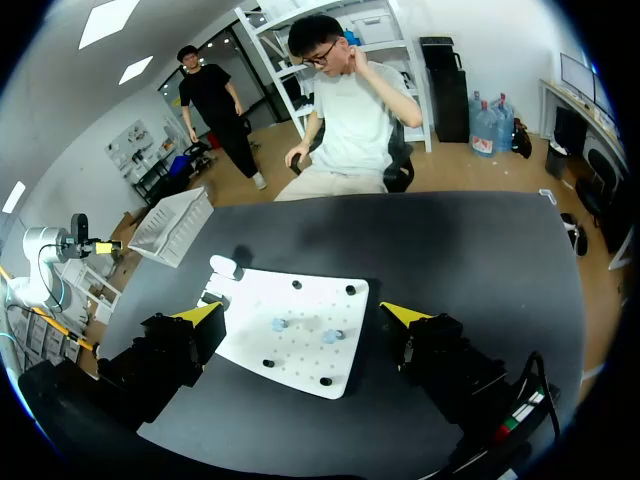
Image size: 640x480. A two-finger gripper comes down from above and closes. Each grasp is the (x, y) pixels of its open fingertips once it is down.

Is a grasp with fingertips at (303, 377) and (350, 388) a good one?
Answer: Yes

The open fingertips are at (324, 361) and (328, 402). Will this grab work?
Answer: No

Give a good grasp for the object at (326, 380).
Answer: [[315, 365], [337, 399]]

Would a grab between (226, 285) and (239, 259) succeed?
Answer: Yes

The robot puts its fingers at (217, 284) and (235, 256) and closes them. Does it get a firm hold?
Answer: Yes

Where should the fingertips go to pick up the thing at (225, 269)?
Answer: [[222, 287], [236, 255]]

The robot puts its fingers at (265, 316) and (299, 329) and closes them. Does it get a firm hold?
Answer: Yes

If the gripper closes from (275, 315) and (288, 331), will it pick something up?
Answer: Yes

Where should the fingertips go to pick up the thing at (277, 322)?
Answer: [[268, 321], [294, 324]]

